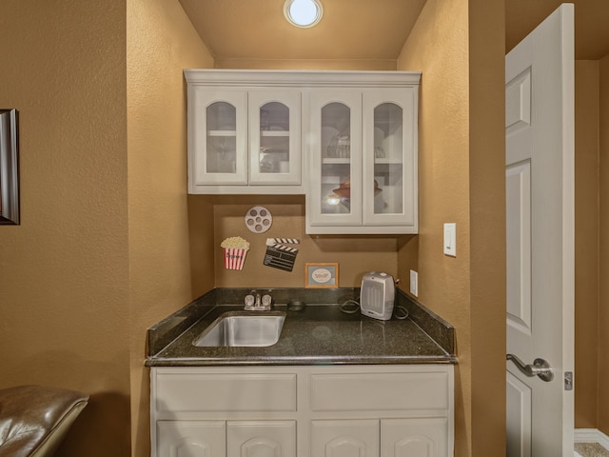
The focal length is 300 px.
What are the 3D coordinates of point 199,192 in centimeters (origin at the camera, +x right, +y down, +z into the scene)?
(-56, -19, 161)

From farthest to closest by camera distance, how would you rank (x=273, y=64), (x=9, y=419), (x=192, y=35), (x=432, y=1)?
(x=273, y=64)
(x=192, y=35)
(x=432, y=1)
(x=9, y=419)

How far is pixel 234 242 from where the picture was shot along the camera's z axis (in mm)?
1962

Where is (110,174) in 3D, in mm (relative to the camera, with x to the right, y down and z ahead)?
(-711, -197, 1102)

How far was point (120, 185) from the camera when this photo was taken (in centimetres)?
110

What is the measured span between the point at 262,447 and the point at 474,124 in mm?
1492

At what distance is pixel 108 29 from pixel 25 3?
31cm

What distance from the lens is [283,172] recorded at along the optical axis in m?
1.63

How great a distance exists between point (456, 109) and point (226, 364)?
1367mm

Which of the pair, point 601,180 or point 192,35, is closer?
point 192,35

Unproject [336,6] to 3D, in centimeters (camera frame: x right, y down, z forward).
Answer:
(16, -111, 150)

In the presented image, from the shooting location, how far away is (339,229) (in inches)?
64.2

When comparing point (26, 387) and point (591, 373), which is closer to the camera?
point (26, 387)

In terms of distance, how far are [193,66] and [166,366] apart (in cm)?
154

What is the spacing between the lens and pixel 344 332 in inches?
58.8

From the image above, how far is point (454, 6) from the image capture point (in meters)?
1.19

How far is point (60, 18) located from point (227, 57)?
1029mm

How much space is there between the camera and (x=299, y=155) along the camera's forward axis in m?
1.62

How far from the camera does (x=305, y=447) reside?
3.98ft

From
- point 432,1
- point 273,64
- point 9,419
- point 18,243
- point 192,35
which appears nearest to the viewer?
point 9,419

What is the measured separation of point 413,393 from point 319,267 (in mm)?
959

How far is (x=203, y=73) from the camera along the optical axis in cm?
158

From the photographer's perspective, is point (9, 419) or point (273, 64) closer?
point (9, 419)
